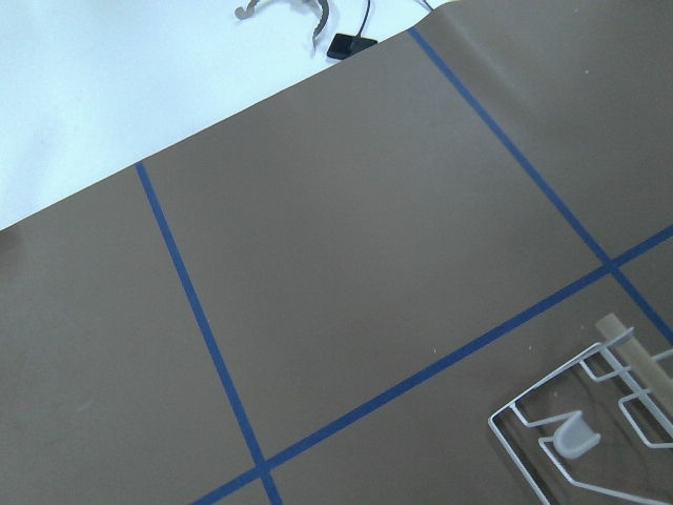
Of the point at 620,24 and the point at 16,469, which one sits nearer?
the point at 16,469

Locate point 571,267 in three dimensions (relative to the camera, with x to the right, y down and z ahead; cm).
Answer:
(25.0, 1.4, 52.0)

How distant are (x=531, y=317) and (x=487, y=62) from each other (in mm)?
348

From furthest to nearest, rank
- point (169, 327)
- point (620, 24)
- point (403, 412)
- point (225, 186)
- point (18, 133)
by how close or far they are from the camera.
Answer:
point (18, 133), point (620, 24), point (225, 186), point (169, 327), point (403, 412)

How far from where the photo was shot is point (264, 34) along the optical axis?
846 mm

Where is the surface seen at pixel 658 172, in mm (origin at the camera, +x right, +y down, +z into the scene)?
(368, -94, 555)

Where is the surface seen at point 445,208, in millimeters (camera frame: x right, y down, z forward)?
(125, -53, 563)

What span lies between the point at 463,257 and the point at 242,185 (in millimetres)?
279

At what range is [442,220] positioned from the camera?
21.97 inches

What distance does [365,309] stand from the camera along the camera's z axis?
52.3 cm

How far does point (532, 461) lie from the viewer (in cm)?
44.5

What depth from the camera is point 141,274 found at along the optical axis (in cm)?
56.8

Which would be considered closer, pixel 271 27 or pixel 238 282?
pixel 238 282

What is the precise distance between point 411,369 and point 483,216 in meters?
0.194

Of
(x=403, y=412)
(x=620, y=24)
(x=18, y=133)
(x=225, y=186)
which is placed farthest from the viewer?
(x=18, y=133)

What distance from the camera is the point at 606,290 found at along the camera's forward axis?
506 millimetres

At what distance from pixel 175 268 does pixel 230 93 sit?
364mm

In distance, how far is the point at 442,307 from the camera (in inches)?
20.29

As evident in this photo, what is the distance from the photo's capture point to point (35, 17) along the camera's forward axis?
0.930m

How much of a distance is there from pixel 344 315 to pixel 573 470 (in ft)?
0.844

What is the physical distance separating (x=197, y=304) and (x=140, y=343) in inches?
2.86

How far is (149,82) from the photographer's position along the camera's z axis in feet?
2.718

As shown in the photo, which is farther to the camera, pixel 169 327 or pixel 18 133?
pixel 18 133
